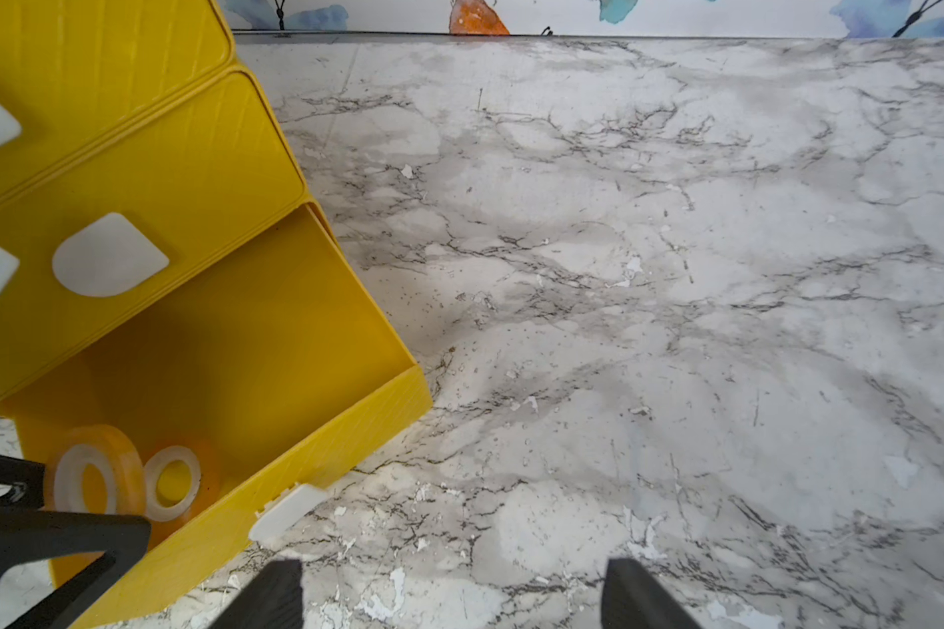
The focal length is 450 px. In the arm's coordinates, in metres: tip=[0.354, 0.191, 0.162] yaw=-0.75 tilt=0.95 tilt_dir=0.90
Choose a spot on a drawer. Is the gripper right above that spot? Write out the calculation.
Drawer: at (238, 351)
Spot straight below the gripper: (474, 587)
Offset right in the image ~ -0.151 m
Offset up in the image ~ 0.127 m
Image right, in the arm's axes = (cos(yaw), sin(yaw)) = (cos(-0.75), sin(-0.75)) = (0.732, -0.682)
Image up, in the arm's axes = (-sin(yaw), cos(yaw)) = (0.682, 0.732)
Move = offset right * image right + offset up * image up = -0.151 * (0.732, -0.682) + 0.127 * (0.682, 0.732) = (-0.024, 0.196) m
New position = tip + move = (0.354, 0.191) + (-0.024, 0.196) = (0.330, 0.387) m
Distance to move = sqrt((-0.024)**2 + 0.196**2) = 0.197 m
Lined up (within 0.02 m)? 0.197 >= 0.02, so no
